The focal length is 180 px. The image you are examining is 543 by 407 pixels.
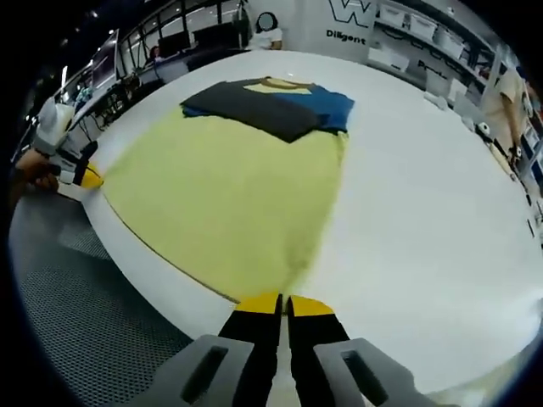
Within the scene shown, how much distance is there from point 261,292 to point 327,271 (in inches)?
2.17

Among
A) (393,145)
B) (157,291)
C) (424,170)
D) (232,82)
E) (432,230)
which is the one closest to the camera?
(157,291)

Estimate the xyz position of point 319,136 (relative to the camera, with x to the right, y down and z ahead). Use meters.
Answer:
(0.053, -0.105, 0.229)

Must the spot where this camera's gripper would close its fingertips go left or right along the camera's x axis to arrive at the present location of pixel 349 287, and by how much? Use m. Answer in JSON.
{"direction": "right", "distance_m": 0.044}

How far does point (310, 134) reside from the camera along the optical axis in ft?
0.754

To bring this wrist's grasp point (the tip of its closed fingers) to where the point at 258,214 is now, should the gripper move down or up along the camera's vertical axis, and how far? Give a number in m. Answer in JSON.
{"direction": "up", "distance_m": 0.053}

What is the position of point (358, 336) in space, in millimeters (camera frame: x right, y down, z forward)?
(61, 98, 107)

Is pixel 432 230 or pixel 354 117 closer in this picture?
pixel 432 230

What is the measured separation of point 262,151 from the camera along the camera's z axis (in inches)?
8.23

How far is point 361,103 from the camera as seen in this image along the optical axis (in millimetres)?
310

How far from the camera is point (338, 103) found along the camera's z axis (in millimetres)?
284

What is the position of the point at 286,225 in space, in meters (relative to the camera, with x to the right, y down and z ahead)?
(0.005, 0.012, 0.158)

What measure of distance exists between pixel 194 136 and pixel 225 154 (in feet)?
0.268

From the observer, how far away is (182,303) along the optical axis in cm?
11.9

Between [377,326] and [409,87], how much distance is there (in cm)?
96.6

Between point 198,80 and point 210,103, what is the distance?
29.5 cm

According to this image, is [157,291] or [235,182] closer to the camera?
[157,291]

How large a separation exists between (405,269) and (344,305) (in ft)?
0.236

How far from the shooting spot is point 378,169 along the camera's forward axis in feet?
0.655

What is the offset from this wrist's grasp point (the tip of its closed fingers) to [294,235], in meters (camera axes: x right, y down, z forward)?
(0.000, -0.035, 0.025)

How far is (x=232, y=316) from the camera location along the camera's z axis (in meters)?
0.078

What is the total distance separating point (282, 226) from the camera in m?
0.157

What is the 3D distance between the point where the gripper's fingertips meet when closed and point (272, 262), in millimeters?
26

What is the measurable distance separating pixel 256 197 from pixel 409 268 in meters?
0.166

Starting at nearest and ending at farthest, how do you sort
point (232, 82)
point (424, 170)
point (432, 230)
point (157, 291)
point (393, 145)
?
point (157, 291), point (432, 230), point (424, 170), point (393, 145), point (232, 82)

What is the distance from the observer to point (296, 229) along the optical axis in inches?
6.14

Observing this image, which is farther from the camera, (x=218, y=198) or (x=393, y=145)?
(x=393, y=145)
